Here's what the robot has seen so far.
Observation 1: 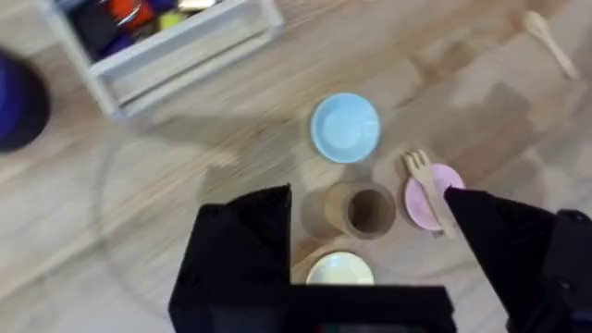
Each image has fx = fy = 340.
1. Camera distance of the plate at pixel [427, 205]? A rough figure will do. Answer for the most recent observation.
About 401 millimetres.
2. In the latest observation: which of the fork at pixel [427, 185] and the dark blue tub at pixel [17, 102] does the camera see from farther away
The fork.
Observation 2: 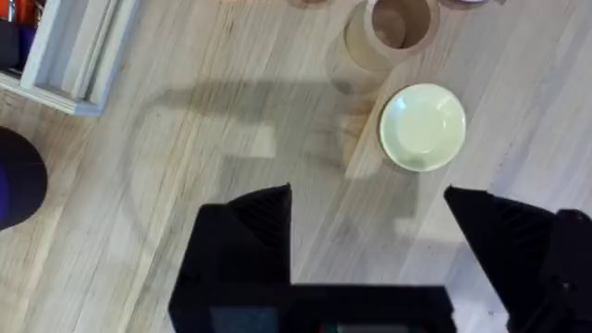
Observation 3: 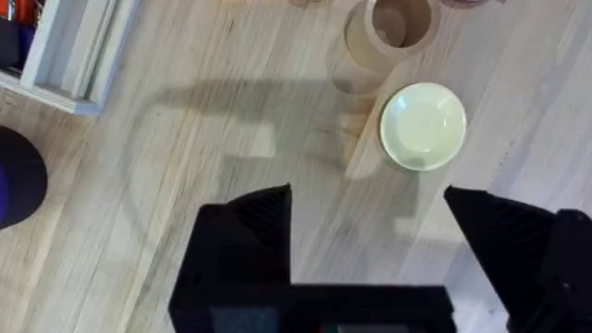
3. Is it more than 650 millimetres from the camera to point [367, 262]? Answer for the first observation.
No.
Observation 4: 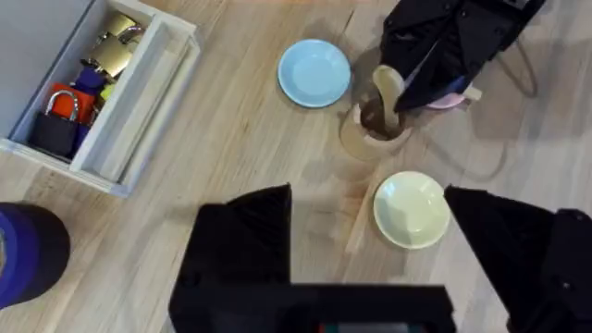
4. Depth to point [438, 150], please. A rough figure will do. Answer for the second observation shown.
About 315 millimetres.
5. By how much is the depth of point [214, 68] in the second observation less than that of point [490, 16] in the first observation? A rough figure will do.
123 millimetres.
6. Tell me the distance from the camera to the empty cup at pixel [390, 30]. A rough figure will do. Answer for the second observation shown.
About 301 millimetres.
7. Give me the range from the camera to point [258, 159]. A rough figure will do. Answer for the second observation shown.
About 313 millimetres.
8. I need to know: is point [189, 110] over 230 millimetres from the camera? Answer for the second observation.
Yes.
